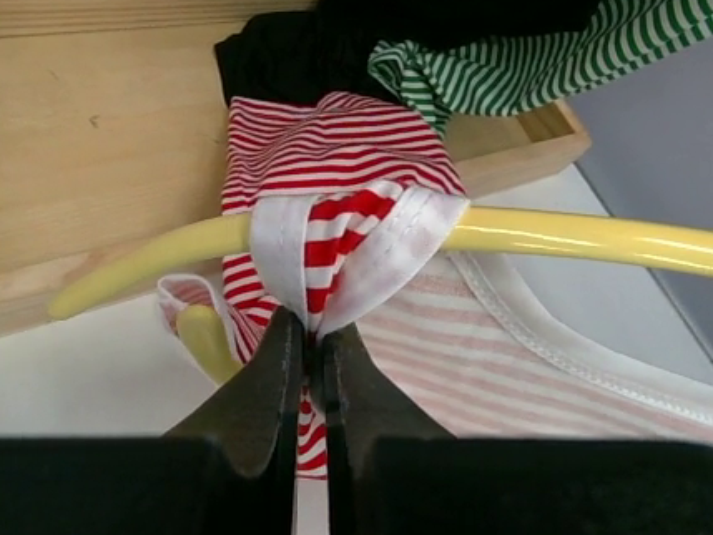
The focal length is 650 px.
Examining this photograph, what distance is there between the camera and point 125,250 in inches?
14.69

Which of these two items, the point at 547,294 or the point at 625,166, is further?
the point at 625,166

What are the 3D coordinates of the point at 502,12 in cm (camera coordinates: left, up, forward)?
(-10.6, 18.5, 46.7)

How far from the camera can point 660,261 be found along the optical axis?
139 millimetres

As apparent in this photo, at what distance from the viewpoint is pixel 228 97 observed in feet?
1.687

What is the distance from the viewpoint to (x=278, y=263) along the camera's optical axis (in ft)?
0.447

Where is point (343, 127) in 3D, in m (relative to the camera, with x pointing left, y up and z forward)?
(0.010, 0.102, 0.469)

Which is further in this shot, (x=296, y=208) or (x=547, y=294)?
(x=547, y=294)

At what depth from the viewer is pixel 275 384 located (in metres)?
0.098

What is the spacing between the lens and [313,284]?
13.4 cm

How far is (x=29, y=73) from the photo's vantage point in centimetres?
44.7

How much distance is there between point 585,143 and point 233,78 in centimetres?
34.0

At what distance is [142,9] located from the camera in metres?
0.491

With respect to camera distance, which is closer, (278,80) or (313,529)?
(313,529)

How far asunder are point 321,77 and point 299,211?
1.442ft

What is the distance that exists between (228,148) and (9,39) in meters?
0.177

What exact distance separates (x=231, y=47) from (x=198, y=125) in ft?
0.285
